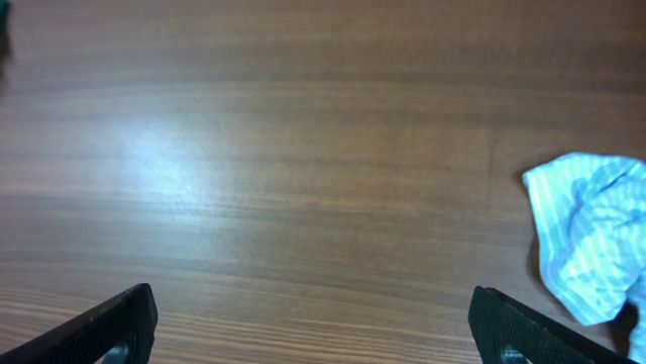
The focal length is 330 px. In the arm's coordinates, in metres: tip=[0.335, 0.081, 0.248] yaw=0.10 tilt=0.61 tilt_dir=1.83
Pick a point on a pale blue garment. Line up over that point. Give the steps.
Pale blue garment: at (586, 187)
Spot straight below the gripper: (347, 255)
Error right in the image ≈ 0.234 m
Error up in the image ≈ 0.068 m
Image right, in the arm's axes = (cos(yaw), sin(yaw)) = (cos(0.10), sin(0.10)) = (0.995, 0.100)
Image up, in the arm's axes = (-sin(yaw), cos(yaw)) = (-0.100, 0.995)
Move = error right · image right + error up · image up = 0.234 · (0.995, 0.100) + 0.068 · (-0.100, 0.995) = (0.226, 0.091) m
New position = tip + move = (0.335, 0.081) + (0.226, 0.091) = (0.561, 0.172) m
Distance to move = √(0.226² + 0.091²) = 0.244 m
Lined up to begin with (within 0.02 m)? 0.244 ≥ 0.02, so no
